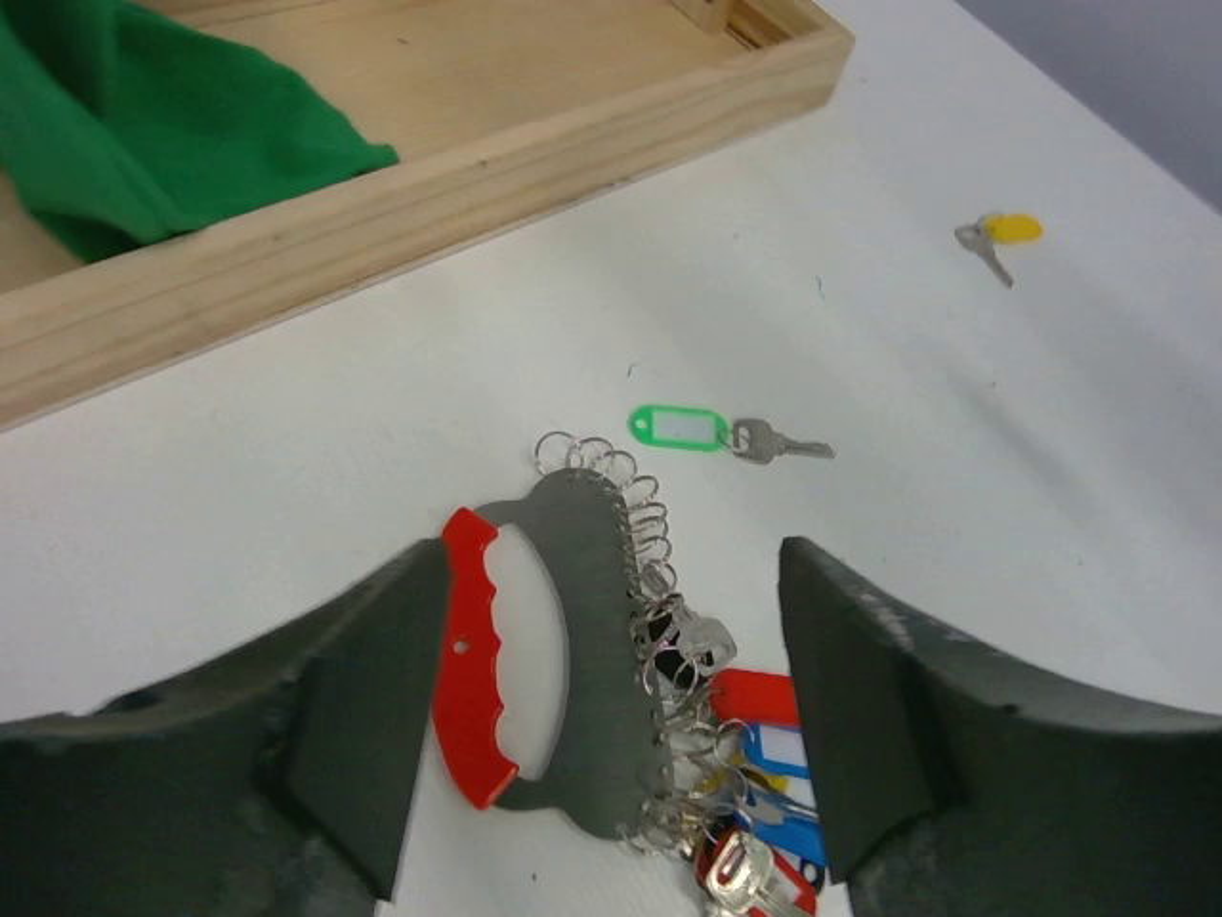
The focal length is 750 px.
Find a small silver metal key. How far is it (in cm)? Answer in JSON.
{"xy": [757, 444], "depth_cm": 36.3}
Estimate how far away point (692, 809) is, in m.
0.271
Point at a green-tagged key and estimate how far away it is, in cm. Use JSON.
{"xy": [659, 425], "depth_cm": 35.8}
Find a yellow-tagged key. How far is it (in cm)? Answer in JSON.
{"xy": [1007, 228], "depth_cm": 49.4}
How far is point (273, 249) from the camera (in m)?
0.311
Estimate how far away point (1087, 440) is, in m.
0.410
